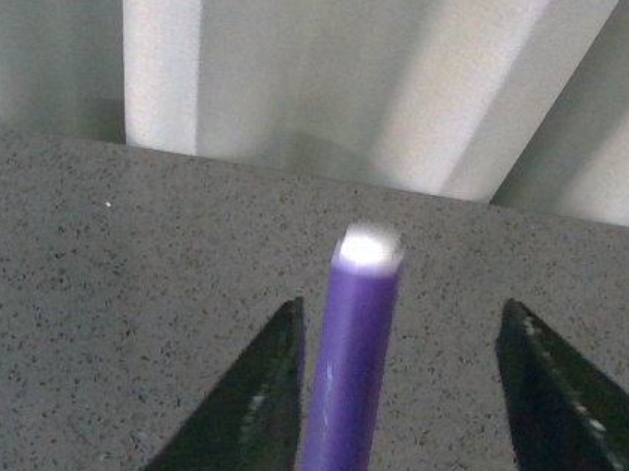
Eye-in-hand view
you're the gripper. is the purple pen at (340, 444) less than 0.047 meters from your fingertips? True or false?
true
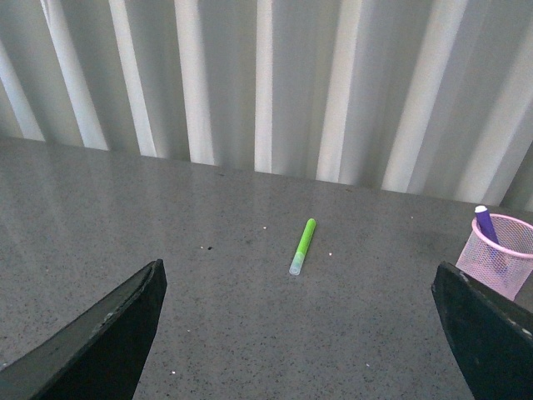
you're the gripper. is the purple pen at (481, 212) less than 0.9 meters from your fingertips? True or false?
true
